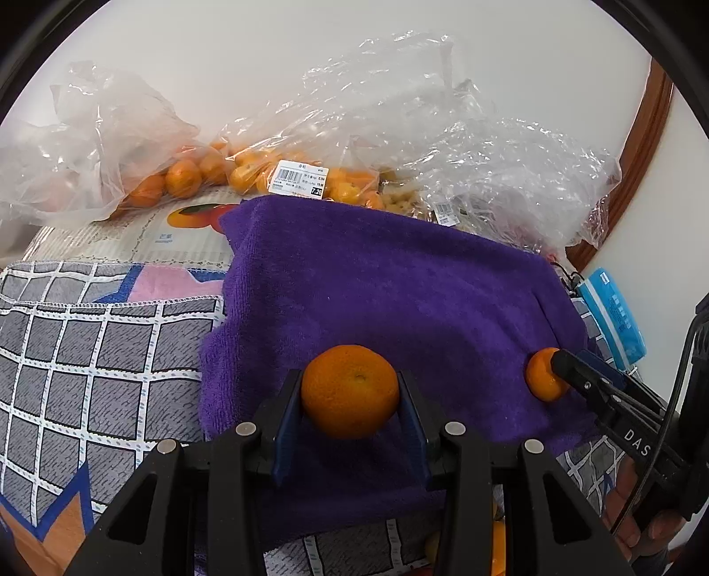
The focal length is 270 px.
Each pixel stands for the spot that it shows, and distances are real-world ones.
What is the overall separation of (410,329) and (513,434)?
0.11 meters

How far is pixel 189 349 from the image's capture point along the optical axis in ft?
0.43

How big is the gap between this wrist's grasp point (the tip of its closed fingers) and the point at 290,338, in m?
0.04

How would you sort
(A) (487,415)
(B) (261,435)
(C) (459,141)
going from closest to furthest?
(B) (261,435) → (A) (487,415) → (C) (459,141)

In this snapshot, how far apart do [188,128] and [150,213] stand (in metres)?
0.09

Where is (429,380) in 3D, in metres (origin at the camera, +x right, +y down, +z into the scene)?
(0.050, 0.046, 0.164)

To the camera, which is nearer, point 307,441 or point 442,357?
point 307,441

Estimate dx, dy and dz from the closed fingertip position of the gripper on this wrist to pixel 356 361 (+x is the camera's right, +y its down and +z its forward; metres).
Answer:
(0.003, -0.014, -0.026)

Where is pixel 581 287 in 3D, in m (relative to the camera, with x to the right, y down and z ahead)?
(0.358, -0.031, 0.309)

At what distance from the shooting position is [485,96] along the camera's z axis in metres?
0.26

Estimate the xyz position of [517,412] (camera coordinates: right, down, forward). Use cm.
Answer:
(12.4, 7.7, 16.3)

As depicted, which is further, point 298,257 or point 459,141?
point 459,141

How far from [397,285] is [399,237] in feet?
0.15

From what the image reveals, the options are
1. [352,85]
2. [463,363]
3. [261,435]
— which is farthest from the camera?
[352,85]

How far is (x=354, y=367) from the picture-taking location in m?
0.10

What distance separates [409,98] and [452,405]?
295mm

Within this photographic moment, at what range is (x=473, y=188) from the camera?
0.25m

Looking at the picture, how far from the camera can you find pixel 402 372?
109mm

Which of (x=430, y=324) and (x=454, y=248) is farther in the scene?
(x=454, y=248)

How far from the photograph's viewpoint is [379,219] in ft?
0.70

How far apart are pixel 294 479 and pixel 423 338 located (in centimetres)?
12.5

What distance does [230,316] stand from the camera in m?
0.12

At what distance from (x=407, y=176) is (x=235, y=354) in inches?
9.96

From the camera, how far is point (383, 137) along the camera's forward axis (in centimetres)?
24.7

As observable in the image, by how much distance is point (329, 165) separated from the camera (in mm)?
241

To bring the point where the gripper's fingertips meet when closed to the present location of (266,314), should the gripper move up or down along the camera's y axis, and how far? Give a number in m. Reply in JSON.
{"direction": "up", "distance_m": 0.031}

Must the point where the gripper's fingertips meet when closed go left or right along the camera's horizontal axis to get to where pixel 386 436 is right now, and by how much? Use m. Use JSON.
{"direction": "right", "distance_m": 0.019}
